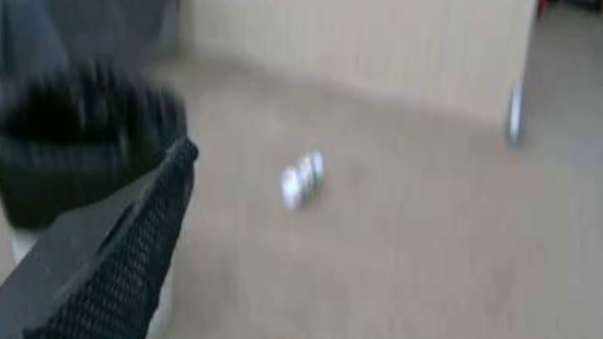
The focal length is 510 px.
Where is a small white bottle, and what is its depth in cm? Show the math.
Location: (301, 178)
Endpoints: (283, 198), (322, 159)
Apparent size = √((322 − 283)² + (198 − 159)²) = 55 px
Physical size ≈ 13.1 cm
Distance = focal length × physical size / apparent size = 510 × 13.1 / 55 = 121.5 cm
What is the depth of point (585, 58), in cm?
280.3
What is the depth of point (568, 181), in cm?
145.7
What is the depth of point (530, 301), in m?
0.97
